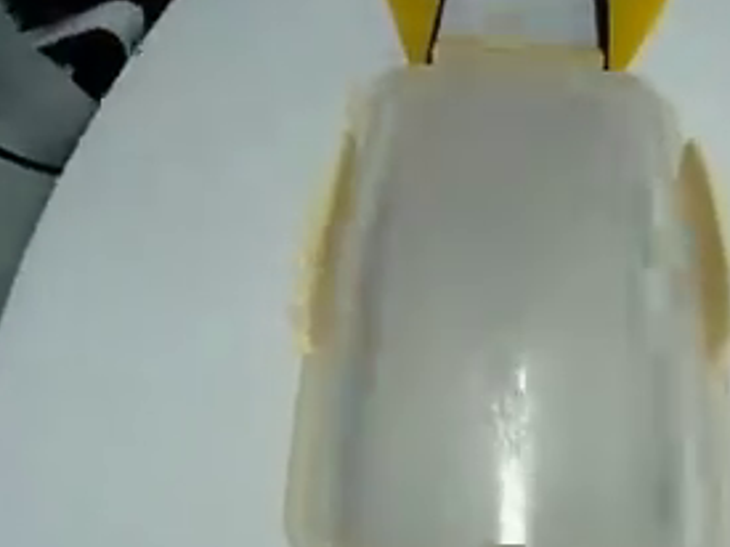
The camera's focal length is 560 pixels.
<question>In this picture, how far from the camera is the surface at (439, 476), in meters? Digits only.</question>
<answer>0.120</answer>
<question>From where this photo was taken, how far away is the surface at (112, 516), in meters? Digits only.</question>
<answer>0.180</answer>
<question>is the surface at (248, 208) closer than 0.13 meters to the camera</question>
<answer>No.</answer>
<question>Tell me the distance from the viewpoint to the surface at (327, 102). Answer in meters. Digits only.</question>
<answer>0.262</answer>
